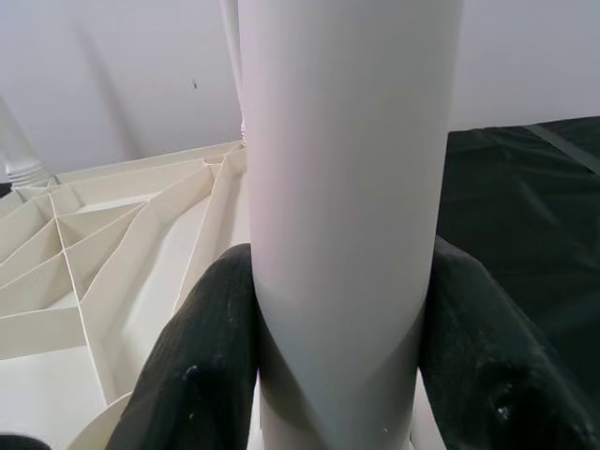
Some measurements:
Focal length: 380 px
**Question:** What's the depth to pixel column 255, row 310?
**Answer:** 70 millimetres

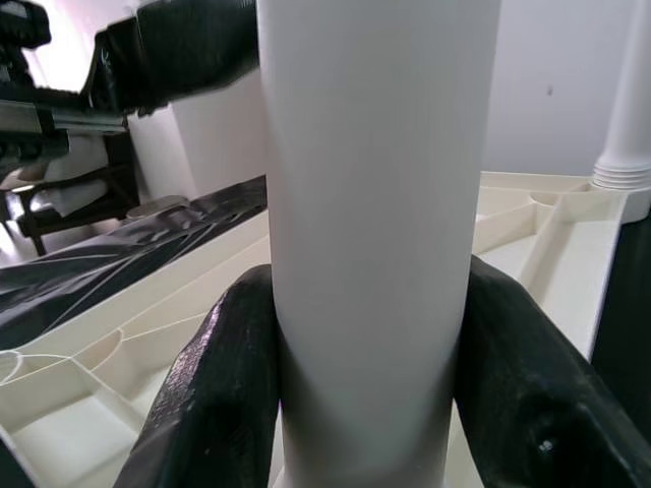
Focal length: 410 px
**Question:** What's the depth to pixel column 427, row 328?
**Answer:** 65 millimetres

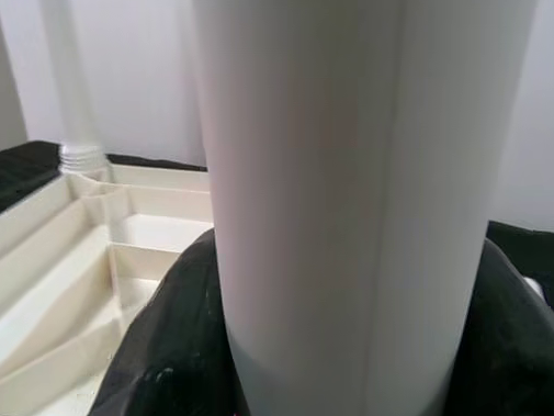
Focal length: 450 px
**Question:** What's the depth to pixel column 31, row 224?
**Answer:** 392 millimetres

